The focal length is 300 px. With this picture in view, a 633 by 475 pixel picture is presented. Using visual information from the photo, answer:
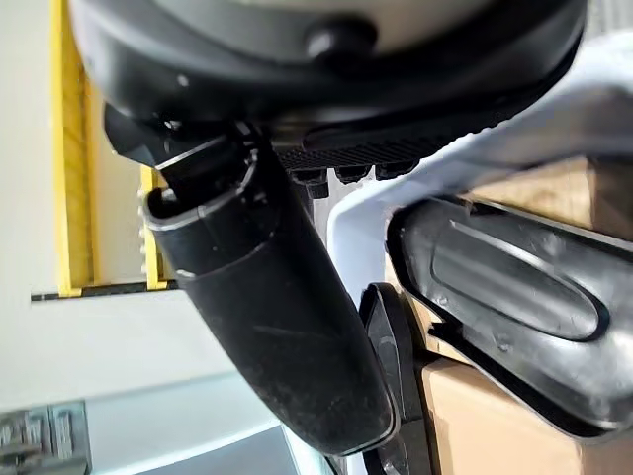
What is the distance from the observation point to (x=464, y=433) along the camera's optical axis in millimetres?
333

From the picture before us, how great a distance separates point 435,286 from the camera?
1.218ft

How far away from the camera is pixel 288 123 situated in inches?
2.33

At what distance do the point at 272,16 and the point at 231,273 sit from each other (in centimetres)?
4.5

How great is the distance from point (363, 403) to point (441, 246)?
0.32 meters

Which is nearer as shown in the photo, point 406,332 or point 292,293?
point 292,293

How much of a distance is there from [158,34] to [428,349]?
0.43 m

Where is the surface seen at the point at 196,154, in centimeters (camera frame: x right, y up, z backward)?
(-2.3, 1.7, -5.7)

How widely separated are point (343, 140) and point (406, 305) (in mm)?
398

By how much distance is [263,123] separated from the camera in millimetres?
59

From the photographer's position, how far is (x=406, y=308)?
1.402 ft

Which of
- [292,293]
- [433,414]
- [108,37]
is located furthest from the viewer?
[433,414]

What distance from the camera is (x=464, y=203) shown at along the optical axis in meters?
0.34

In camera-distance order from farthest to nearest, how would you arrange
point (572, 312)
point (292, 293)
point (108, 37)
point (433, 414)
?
point (433, 414)
point (572, 312)
point (292, 293)
point (108, 37)

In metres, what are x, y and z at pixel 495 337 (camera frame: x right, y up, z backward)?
(0.181, -0.092, -0.301)

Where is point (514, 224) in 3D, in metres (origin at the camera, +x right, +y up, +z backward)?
(0.193, 0.022, -0.291)

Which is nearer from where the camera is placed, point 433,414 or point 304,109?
point 304,109

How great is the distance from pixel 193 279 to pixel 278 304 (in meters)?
0.02

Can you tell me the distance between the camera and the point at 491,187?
1.071 ft

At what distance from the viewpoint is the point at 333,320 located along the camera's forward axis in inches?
2.83

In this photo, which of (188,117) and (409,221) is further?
(409,221)

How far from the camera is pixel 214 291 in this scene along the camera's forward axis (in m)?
0.06
